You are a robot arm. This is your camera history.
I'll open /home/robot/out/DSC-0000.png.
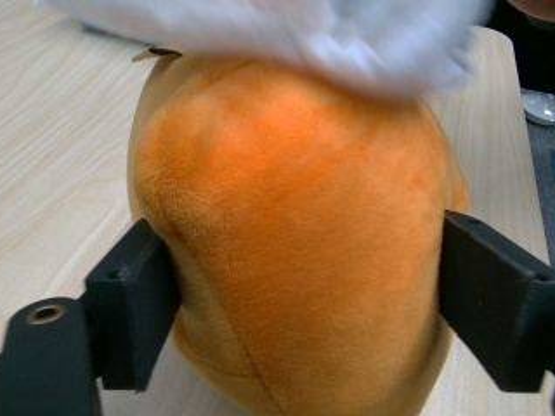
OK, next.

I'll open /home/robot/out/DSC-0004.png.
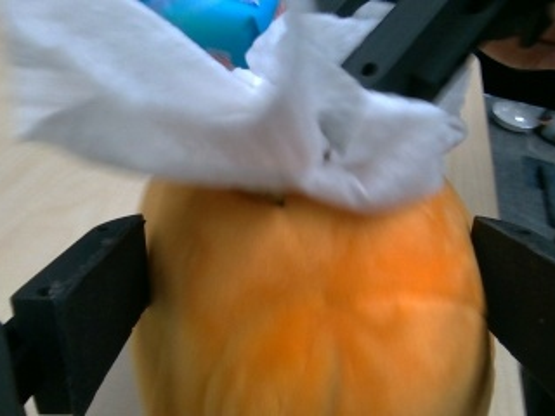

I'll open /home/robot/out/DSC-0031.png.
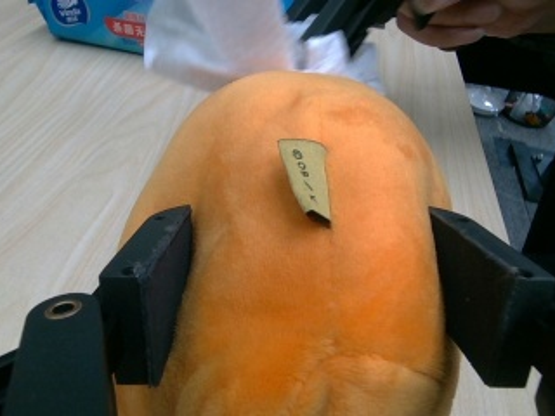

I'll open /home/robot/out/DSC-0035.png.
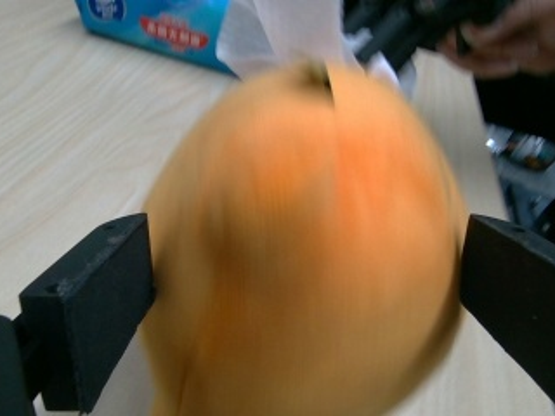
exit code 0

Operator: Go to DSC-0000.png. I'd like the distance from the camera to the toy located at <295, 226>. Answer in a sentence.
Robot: The camera depth at the toy located at <295, 226> is 2.7 inches.
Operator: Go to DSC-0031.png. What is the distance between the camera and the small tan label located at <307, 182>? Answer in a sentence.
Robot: The range from the camera to the small tan label located at <307, 182> is 3.0 inches.
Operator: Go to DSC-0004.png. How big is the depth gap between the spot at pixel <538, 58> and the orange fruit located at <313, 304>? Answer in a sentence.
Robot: The depth gap between the orange fruit located at <313, 304> and the farther spot at pixel <538, 58> is 2.9 inches.
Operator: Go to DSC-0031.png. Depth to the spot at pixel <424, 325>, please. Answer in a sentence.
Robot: Along the camera's viewing axis, the spot at pixel <424, 325> is 2.8 inches out.
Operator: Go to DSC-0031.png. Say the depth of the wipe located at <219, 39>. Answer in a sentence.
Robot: Looking through the camera, the wipe located at <219, 39> is about 5.0 inches away.
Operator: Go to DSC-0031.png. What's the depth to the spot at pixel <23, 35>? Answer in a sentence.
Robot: Along the camera's viewing axis, the spot at pixel <23, 35> is 13.1 inches out.
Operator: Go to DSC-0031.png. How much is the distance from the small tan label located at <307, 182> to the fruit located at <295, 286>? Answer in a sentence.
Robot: Measured in 3D, the distance from the small tan label located at <307, 182> to the fruit located at <295, 286> is 0.8 inches.
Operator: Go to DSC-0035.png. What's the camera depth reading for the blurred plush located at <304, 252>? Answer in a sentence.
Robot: The estimated depth of the blurred plush located at <304, 252> from the camera is 3.1 inches.
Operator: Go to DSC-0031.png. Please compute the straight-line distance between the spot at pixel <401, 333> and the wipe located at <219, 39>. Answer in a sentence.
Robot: The distance separating the spot at pixel <401, 333> and the wipe located at <219, 39> is roughly 4.3 inches.
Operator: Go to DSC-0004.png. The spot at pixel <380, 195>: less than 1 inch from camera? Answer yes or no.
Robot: no
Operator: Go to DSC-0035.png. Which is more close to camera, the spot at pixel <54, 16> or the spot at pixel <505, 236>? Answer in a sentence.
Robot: When the spot at pixel <54, 16> and the spot at pixel <505, 236> are compared by distance to the camera, the closer is the spot at pixel <505, 236>.
